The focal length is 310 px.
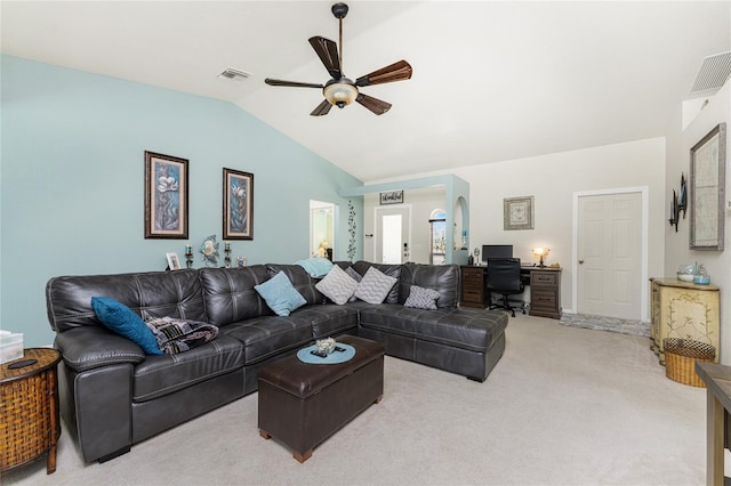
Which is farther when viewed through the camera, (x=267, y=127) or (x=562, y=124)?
(x=267, y=127)

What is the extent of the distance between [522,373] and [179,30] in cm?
450

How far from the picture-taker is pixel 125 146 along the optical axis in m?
3.66

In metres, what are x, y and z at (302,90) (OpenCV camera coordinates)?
(-0.86, -2.07, 4.21)

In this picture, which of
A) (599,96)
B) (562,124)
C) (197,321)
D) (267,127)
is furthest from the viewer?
(267,127)

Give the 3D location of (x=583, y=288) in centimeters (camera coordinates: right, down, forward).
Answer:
(357, 74, 507)

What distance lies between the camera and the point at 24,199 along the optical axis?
3016 mm

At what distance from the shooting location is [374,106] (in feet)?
10.00

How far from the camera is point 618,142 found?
4.70m

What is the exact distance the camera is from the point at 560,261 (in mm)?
5258

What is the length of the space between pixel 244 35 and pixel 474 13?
2158 millimetres

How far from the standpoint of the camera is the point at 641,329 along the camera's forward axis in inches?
167

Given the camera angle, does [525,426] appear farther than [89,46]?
No

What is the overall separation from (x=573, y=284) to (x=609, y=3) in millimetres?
3975

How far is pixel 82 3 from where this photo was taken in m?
2.44

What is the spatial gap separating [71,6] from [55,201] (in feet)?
6.07

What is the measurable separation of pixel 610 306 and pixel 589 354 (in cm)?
202

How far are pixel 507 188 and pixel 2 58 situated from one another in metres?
6.70

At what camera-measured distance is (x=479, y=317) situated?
3.10 metres

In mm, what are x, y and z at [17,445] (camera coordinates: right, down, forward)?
(-1663, 970, 1479)

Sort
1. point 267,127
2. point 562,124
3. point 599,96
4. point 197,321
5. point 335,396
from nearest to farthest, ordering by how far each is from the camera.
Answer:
point 335,396
point 197,321
point 599,96
point 562,124
point 267,127

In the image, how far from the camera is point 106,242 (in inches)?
140

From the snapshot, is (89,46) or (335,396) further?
(89,46)
